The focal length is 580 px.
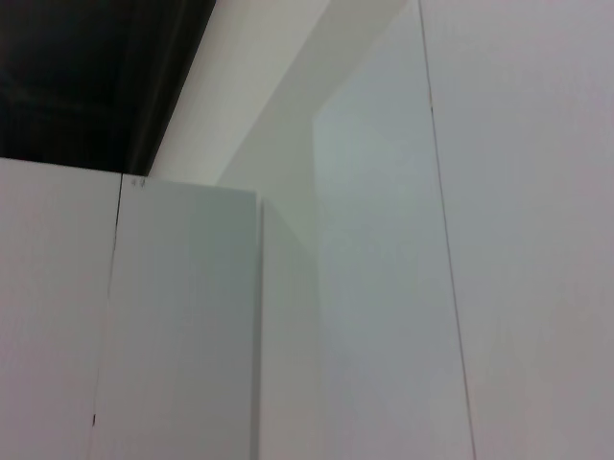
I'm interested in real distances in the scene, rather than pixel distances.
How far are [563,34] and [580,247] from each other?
217mm

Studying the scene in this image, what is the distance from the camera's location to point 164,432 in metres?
1.329

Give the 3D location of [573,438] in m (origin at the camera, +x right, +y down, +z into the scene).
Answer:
(0.235, 0.187, 0.530)

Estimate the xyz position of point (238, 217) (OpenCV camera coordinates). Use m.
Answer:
(-0.201, -0.040, 1.553)

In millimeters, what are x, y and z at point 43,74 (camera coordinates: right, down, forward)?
(-1667, -976, 3626)

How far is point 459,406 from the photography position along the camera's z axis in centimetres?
69.1

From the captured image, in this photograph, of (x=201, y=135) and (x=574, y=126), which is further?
(x=201, y=135)

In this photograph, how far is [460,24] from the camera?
748 millimetres

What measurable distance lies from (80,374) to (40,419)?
0.118m

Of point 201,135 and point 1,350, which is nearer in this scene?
point 1,350

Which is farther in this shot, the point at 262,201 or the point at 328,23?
the point at 262,201

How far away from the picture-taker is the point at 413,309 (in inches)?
31.62

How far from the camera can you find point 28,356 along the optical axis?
130.3cm

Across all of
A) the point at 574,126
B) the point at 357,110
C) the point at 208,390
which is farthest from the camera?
the point at 208,390

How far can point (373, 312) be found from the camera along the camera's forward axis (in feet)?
2.984

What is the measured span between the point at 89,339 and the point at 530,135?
1103 mm

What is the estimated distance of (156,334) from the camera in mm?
1395

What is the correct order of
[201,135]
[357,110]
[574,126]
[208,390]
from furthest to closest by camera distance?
[201,135] > [208,390] > [357,110] > [574,126]

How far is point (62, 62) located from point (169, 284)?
103.73 inches

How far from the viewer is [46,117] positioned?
4034 millimetres

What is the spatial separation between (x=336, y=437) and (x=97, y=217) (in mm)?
832

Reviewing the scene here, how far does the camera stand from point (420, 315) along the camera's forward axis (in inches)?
30.96

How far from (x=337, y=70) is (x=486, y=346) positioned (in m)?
0.653
